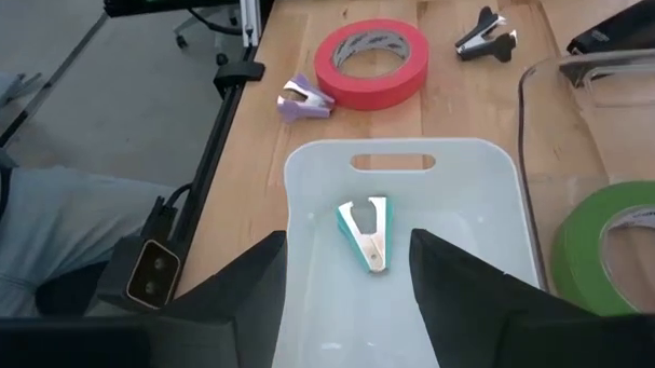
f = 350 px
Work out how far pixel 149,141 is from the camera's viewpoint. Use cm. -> 147.2
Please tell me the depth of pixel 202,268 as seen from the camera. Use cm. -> 28.4
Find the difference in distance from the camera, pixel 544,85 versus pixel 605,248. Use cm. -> 9.2
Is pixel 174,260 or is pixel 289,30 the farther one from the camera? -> pixel 289,30
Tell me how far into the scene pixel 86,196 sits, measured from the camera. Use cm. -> 50.2
